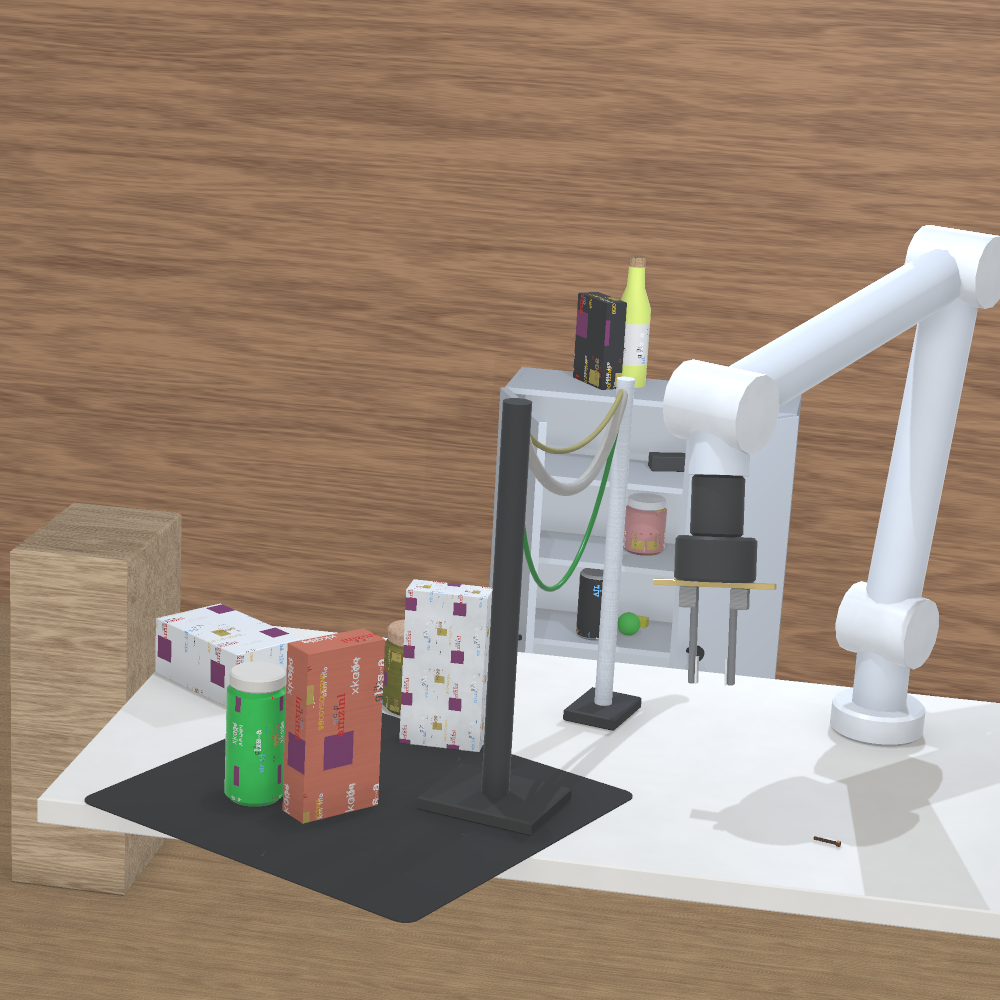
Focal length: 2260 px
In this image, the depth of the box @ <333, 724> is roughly 2.27 meters.
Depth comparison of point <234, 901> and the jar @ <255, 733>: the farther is point <234, 901>.
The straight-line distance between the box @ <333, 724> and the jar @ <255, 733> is 0.08 meters.
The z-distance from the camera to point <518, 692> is 2.67 meters.
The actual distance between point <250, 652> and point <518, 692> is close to 0.33 meters.
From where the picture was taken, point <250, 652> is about 2.56 meters away.
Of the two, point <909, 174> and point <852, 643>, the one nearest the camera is point <852, 643>.
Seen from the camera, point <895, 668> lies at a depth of 2.56 meters.
